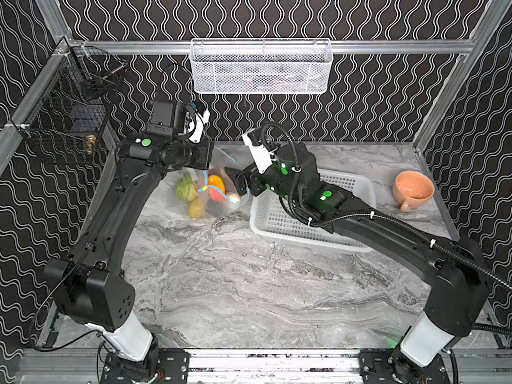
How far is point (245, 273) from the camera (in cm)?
91.3
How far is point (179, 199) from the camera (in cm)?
101.6
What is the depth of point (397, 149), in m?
1.212
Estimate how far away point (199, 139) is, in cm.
69.6
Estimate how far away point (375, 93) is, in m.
1.106
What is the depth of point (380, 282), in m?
0.893
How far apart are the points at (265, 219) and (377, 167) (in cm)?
47.6
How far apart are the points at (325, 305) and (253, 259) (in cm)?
23.0
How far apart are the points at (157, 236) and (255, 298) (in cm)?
35.0
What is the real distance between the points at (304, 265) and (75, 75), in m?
0.881
